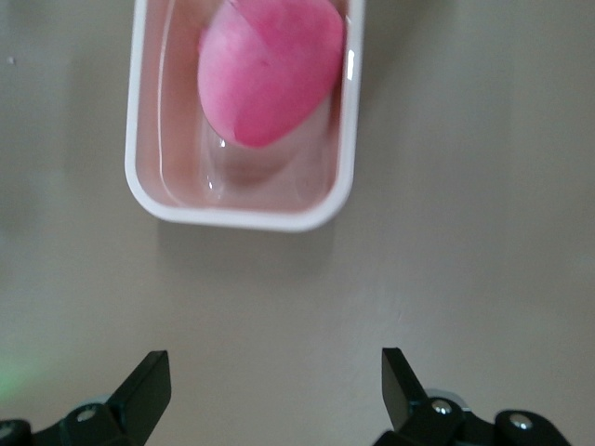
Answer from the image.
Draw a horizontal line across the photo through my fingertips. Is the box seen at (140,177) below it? no
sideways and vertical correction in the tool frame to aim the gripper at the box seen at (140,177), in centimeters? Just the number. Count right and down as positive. -15.4, -8.4
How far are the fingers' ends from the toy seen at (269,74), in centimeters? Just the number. 29.5
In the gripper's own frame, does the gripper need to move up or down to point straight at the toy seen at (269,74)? up
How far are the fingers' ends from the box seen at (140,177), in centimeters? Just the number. 28.5
